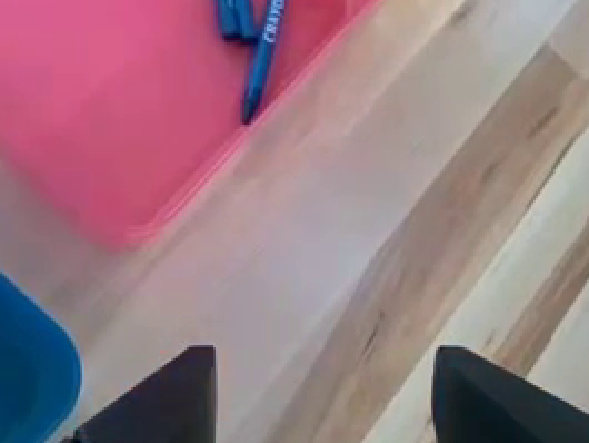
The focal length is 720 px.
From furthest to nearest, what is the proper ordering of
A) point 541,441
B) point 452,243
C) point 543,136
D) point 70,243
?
1. point 543,136
2. point 452,243
3. point 70,243
4. point 541,441

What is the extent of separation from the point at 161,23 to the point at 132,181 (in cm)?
7.2

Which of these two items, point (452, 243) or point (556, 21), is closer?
point (452, 243)

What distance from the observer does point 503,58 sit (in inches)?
14.20

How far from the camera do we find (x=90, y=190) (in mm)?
286

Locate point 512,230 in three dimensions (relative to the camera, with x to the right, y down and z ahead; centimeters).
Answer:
(10.1, 0.4, 33.8)

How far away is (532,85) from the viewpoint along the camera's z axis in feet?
1.19

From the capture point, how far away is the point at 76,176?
0.937 ft

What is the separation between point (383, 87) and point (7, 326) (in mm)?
193

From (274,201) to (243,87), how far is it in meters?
0.05

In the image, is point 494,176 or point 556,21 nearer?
point 494,176

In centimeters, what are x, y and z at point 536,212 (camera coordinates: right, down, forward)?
(11.4, -0.4, 34.4)

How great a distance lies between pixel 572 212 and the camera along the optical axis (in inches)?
13.78

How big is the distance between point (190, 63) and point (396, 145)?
99 mm

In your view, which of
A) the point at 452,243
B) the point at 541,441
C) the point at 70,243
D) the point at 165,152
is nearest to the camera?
the point at 541,441

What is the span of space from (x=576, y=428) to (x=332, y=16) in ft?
0.93

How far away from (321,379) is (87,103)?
148mm

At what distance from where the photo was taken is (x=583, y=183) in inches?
14.02

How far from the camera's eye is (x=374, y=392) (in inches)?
11.79

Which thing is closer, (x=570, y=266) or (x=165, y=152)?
(x=165, y=152)

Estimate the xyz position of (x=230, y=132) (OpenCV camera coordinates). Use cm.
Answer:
(-2.8, -3.8, 30.9)

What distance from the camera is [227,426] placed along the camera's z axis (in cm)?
27.9

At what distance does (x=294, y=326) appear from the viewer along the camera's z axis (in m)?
0.30
